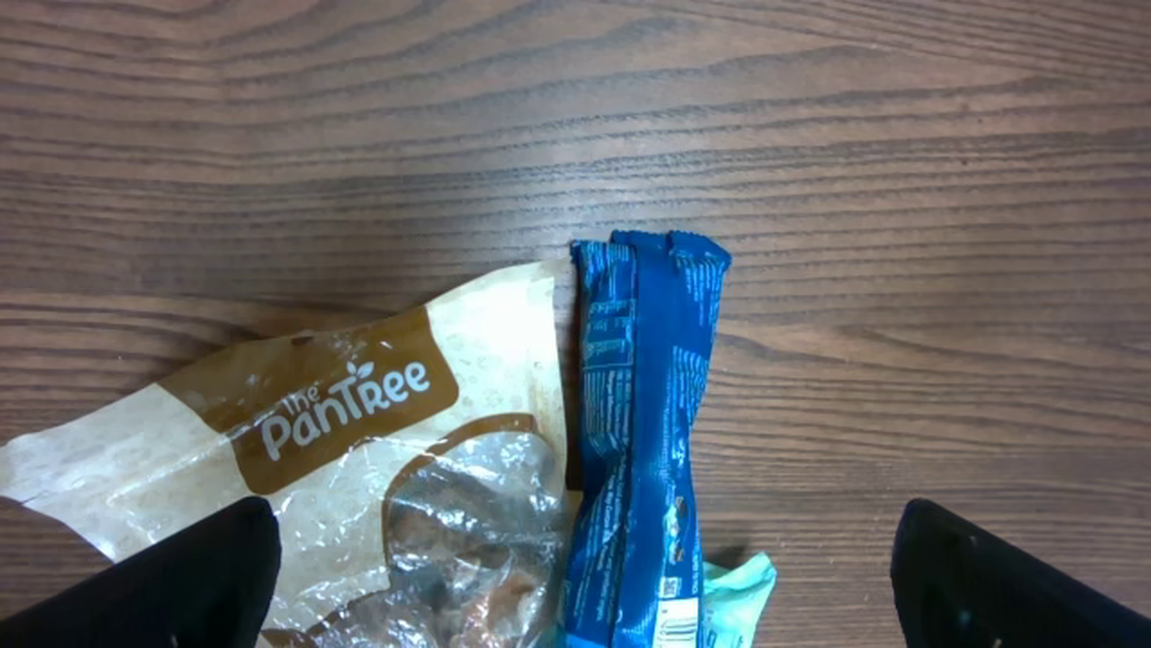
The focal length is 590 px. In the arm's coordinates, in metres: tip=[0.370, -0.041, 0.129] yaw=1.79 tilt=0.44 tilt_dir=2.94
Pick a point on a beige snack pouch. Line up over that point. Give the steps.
Beige snack pouch: at (382, 423)
Where the gripper would land: (515, 406)
Gap right in the picture ≈ -0.044 m
Gap up in the picture ≈ -0.003 m
Picture right, in the arm's axes = (cos(yaw), sin(yaw)) = (cos(1.79), sin(1.79)) = (-0.217, 0.976)
Picture up, in the arm's axes = (-sin(yaw), cos(yaw)) = (-0.976, -0.217)
Move = gap right · picture right + gap up · picture up = -0.044 · (-0.217, 0.976) + (-0.003) · (-0.976, -0.217) = (0.012, -0.042) m
Goal = tip + move = (0.370, -0.041) + (0.012, -0.042) = (0.382, -0.083) m
Distance to move = √(0.012² + (-0.042)²) = 0.044 m
Already lined up (within 0.02 m)? 0.044 ≥ 0.02, so no
